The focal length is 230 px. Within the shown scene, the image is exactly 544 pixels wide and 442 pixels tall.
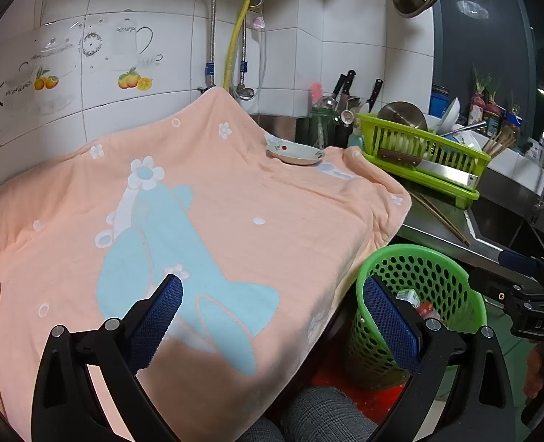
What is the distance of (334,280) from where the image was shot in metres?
0.291

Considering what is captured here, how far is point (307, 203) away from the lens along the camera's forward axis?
43.9 centimetres

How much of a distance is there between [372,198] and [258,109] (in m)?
0.601

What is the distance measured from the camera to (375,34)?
1.940 ft

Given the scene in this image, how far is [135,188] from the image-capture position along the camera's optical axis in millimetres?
468

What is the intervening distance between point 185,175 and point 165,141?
0.114 meters

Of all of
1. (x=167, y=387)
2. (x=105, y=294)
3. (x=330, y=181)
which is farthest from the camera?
(x=330, y=181)

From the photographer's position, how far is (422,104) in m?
0.640

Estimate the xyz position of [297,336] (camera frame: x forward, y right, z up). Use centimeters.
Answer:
(22.3, 2.8, -12.7)

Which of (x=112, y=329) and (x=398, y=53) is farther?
(x=398, y=53)

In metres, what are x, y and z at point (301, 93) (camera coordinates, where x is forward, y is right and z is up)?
(0.743, 0.112, 0.475)

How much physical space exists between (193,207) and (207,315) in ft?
0.800

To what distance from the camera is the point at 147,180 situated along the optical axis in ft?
1.609

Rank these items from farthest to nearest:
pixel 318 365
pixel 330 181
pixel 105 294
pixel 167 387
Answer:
1. pixel 330 181
2. pixel 318 365
3. pixel 105 294
4. pixel 167 387

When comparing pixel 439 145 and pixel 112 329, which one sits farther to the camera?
pixel 439 145

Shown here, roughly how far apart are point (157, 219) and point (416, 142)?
2.112 ft

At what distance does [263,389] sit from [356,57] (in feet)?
3.418

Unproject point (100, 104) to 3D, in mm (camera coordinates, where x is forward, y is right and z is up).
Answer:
(355, -400, 267)

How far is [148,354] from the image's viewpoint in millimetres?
70

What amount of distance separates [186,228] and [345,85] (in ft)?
2.753

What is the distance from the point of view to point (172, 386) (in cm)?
15.0

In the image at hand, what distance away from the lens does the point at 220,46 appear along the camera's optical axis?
1.760 feet

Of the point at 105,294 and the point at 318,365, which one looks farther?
the point at 318,365
